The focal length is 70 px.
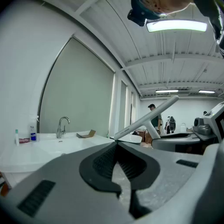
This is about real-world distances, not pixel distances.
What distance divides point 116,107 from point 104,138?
1129mm

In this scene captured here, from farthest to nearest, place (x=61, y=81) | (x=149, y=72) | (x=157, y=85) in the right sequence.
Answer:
1. (x=157, y=85)
2. (x=149, y=72)
3. (x=61, y=81)

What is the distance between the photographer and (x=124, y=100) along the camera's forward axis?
2645 millimetres

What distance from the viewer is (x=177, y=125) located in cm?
287.3

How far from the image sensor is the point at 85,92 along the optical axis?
1.23 m

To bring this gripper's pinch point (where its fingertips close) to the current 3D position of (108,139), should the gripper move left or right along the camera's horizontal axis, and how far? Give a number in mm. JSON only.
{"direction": "left", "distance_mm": 68}

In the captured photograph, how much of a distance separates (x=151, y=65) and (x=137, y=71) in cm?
58.1

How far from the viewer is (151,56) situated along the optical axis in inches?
54.02

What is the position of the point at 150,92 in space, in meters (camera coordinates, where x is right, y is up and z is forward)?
(2.273, 1.199, 3.475)

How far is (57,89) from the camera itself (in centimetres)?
79.6

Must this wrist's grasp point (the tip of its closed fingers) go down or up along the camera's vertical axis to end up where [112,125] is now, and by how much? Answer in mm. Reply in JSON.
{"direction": "down", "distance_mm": 323}

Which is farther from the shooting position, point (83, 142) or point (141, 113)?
point (141, 113)

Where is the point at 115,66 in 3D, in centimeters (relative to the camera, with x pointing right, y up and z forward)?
(9.2, 135.1, 173.5)

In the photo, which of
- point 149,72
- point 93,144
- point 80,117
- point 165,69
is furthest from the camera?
point 149,72

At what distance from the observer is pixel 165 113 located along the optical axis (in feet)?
11.09

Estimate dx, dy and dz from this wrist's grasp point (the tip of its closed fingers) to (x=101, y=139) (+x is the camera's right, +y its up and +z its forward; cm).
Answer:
(-15.4, -31.1, 71.7)

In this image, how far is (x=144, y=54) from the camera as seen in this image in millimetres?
1373

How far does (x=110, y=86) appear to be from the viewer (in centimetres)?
184.8

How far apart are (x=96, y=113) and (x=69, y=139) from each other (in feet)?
2.79

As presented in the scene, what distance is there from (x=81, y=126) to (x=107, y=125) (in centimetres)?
77.5

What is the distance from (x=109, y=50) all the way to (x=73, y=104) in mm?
1696

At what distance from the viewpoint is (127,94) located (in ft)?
9.06

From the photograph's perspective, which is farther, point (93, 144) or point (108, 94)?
point (108, 94)

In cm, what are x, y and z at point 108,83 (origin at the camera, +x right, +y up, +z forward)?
(-11.2, 79.5, 177.5)

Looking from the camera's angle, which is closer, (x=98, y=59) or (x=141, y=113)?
(x=98, y=59)

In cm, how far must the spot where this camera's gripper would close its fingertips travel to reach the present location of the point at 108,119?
173.3

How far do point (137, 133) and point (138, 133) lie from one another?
51 millimetres
